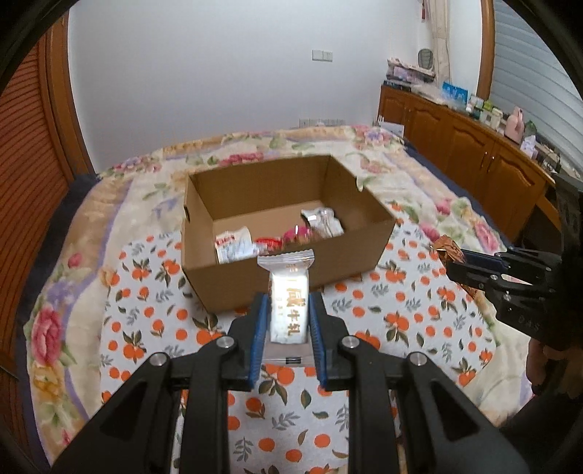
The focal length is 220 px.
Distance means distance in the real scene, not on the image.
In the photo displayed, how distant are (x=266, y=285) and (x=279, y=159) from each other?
0.26 meters

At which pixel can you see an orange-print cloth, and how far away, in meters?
(153, 321), 0.308 meters

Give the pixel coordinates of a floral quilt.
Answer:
(47, 328)

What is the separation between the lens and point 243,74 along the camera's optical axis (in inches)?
50.12

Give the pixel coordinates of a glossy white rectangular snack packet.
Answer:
(290,292)

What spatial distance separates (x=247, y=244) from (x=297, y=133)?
70.2 centimetres

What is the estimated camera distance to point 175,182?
674 mm

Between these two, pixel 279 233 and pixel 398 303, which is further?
pixel 279 233

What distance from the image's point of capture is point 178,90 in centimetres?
119.1

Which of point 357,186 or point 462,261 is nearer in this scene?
point 462,261

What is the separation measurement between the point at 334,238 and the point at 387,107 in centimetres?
193.9

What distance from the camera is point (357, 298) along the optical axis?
358 mm

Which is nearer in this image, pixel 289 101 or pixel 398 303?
pixel 398 303

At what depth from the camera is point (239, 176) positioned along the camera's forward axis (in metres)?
0.43

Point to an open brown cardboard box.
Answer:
[204, 204]

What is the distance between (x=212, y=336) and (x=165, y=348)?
83 mm

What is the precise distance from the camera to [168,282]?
367 millimetres

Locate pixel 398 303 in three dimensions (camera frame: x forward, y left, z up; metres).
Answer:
(0.349, -0.191, -0.108)

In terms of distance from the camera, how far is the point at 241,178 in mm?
438

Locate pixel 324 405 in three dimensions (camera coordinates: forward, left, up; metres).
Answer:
(0.237, -0.046, -0.216)

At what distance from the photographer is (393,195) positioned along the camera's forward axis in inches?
24.38
